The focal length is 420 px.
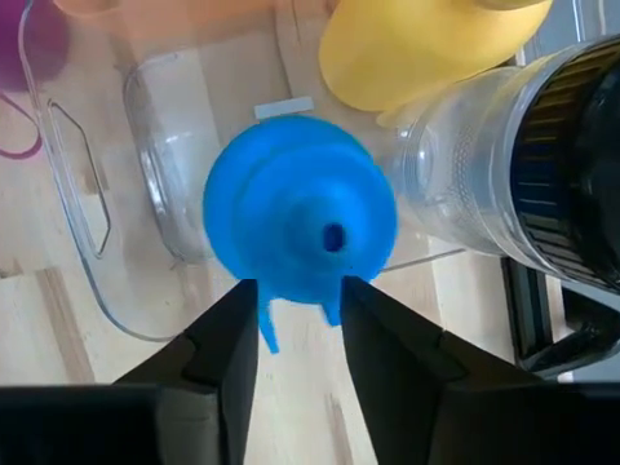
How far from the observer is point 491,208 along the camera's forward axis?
127 millimetres

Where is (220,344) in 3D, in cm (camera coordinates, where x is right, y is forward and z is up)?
(-1.5, 6.9, -1.8)

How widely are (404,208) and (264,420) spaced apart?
0.209 m

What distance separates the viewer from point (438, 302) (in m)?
0.327

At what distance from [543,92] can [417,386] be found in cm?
8.7

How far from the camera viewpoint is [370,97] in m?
0.246

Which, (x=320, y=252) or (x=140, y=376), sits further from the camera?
(x=320, y=252)

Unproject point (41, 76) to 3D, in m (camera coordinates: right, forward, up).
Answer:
(-0.168, 0.245, 0.098)

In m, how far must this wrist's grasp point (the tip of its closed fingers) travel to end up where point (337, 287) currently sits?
0.016

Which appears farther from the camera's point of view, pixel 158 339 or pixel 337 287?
pixel 158 339

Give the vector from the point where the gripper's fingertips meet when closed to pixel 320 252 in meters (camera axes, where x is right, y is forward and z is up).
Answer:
(0.004, 0.008, 0.012)

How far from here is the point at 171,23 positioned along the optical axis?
26.9 centimetres

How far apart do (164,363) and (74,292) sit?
0.883 ft

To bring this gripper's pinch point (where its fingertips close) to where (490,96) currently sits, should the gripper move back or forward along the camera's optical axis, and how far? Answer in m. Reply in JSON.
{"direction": "forward", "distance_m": 0.033}

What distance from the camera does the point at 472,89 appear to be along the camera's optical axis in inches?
6.35

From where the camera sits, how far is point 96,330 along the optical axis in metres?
0.292

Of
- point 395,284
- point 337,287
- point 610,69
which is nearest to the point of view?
point 610,69

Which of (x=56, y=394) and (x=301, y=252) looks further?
(x=301, y=252)

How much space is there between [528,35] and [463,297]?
0.207 meters

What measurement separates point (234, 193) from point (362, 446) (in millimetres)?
275

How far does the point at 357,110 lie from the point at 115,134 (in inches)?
6.58

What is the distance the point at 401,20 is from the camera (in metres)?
0.159

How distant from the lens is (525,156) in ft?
0.362

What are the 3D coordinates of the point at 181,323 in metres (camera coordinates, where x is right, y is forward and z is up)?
(-0.095, 0.301, -0.067)

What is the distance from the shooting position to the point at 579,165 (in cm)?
9.8

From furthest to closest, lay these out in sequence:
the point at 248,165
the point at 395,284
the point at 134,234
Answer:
the point at 395,284, the point at 134,234, the point at 248,165

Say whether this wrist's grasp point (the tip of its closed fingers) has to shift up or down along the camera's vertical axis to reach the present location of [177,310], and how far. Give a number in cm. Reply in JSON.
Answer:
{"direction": "down", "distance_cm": 3.9}
